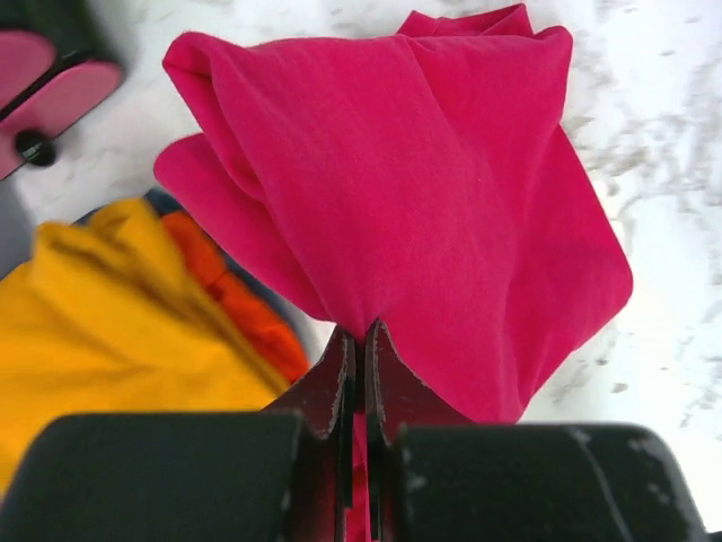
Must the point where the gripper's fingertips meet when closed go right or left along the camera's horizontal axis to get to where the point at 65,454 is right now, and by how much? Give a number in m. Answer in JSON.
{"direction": "left", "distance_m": 0.020}

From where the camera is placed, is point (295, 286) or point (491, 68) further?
point (491, 68)

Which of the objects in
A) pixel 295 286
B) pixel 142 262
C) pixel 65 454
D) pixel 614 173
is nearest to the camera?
pixel 65 454

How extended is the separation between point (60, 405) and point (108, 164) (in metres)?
0.20

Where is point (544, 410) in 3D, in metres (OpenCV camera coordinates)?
(0.141, 0.110, 0.350)

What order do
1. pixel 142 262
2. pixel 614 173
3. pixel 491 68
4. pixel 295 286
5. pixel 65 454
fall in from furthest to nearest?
pixel 614 173 > pixel 142 262 > pixel 491 68 > pixel 295 286 > pixel 65 454

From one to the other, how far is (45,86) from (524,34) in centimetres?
32.5

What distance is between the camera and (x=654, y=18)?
0.28m

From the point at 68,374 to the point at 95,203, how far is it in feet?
0.49

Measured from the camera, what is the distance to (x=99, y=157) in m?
0.37

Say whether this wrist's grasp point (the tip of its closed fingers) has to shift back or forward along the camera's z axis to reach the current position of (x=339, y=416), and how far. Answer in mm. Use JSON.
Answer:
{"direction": "back", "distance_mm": 76}

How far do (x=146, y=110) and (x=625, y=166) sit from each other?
0.37 m

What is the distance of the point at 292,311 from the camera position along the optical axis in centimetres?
36.4

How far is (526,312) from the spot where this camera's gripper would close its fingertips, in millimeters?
149

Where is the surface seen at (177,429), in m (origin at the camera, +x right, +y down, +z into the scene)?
(-0.014, 0.012, 0.033)

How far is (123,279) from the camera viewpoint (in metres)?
0.27

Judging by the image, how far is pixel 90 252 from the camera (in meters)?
0.27

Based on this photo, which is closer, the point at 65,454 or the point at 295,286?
the point at 65,454

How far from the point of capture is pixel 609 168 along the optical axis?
1.007 ft

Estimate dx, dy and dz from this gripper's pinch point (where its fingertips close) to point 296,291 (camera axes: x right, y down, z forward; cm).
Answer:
(-2.4, -1.2, 0.8)

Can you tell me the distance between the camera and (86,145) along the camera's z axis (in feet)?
1.21

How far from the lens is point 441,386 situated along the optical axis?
16.6cm

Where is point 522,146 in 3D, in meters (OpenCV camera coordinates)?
(0.092, -0.075, 0.261)

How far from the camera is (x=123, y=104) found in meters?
0.36

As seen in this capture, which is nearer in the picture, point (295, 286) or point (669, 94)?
point (295, 286)

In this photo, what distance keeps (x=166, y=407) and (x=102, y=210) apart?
0.15m

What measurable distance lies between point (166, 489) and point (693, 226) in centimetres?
36.9
